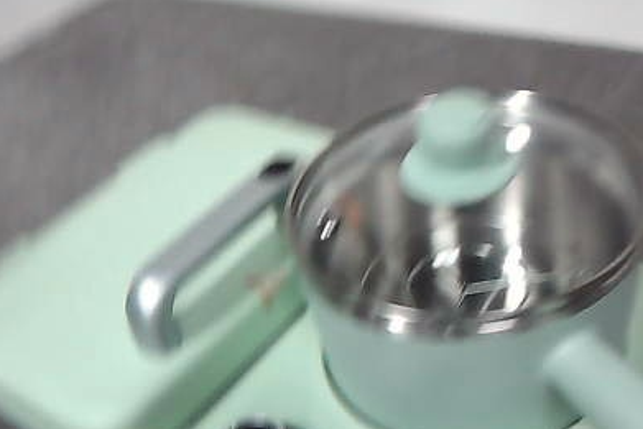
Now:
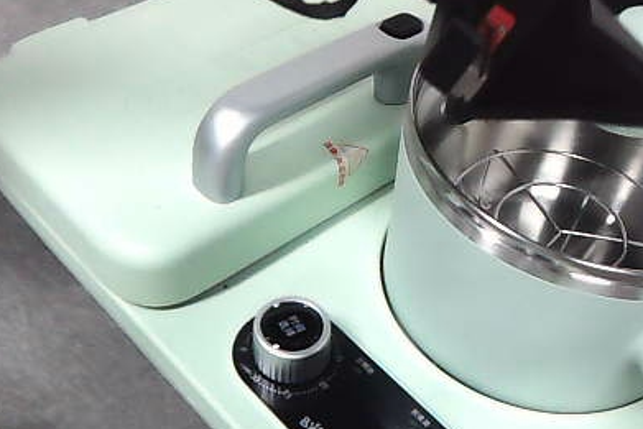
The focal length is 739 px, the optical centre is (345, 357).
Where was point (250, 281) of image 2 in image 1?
[216, 411]
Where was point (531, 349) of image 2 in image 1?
[460, 398]
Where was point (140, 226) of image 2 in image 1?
[101, 394]
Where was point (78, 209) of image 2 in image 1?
[46, 396]
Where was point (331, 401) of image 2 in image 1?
out of view
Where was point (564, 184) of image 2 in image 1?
[463, 245]
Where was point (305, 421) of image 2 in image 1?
out of view
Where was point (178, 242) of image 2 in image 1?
[136, 398]
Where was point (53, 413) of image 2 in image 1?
out of view
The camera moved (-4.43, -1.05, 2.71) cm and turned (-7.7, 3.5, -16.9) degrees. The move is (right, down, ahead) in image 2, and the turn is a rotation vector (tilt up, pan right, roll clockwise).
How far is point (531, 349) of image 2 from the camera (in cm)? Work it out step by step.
Same point in image 1: (460, 398)
Lens distortion: small
Corrected for the turn = (460, 398) rotated by (7.7, -3.5, 16.9) degrees = (412, 325)
Shift in x = 412 - 531 = -119 px
Pixels from centre = 412 - 345 = 67 px
Depth = (focal length * move right - pixels from centre * move ahead) / shift = (739 * (-4.43) - 67 * 2.71) / (-119) = (-3273.77 - 181.57) / (-119) = -3455.34 / (-119) = 29.0 cm
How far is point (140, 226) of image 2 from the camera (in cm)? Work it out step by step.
Same point in image 1: (101, 394)
Lens distortion: small
Corrected for the turn = (101, 394) rotated by (7.7, -3.5, 16.9) degrees = (63, 214)
Shift in x = 63 - 140 = -77 px
Pixels from centre = 63 - 345 = -282 px
Depth = (focal length * move right - pixels from centre * move ahead) / shift = (739 * (-4.43) - (-282) * 2.71) / (-77) = (-3273.77 - (-764.22)) / (-77) = -2509.55 / (-77) = 32.6 cm
